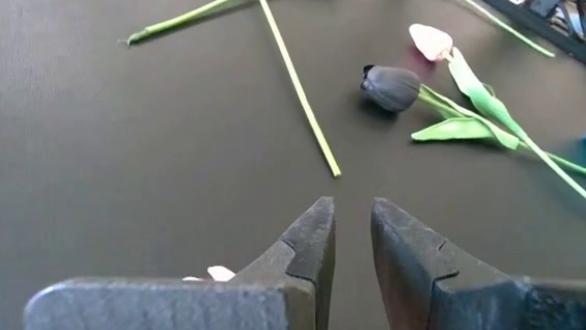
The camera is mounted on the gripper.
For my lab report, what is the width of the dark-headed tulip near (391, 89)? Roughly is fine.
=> My estimate is 4 centimeters.
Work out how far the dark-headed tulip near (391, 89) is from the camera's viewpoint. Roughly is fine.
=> Maybe 25 centimeters.
